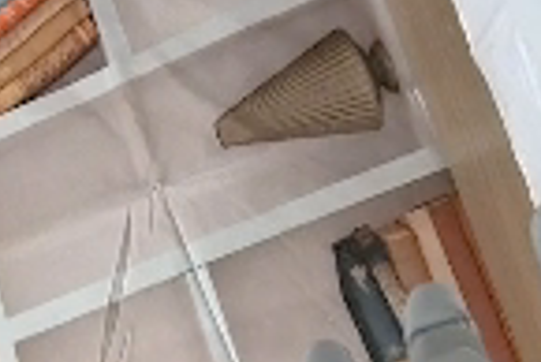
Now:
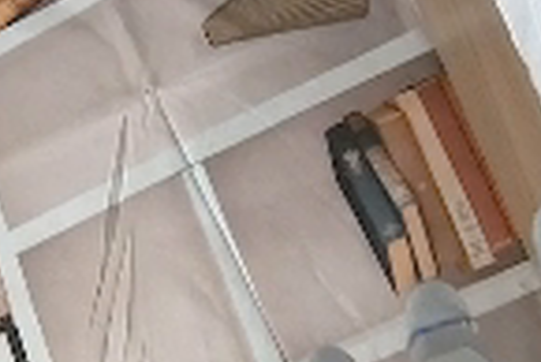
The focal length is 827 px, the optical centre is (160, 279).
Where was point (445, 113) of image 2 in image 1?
[456, 235]
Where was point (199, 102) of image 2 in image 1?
[206, 204]
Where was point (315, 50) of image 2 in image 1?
[326, 159]
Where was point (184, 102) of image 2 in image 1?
[191, 202]
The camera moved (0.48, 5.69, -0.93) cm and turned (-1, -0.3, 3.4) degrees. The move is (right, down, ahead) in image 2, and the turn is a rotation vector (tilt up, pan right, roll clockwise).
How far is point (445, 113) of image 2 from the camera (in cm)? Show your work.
Same point in image 1: (456, 235)
Lens distortion: small, but non-square pixels can throw off triangulation
Estimated depth ≈ 57.2 cm
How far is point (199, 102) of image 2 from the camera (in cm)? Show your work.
Same point in image 1: (206, 204)
Lens distortion: small, but non-square pixels can throw off triangulation
Estimated depth ≈ 60.9 cm
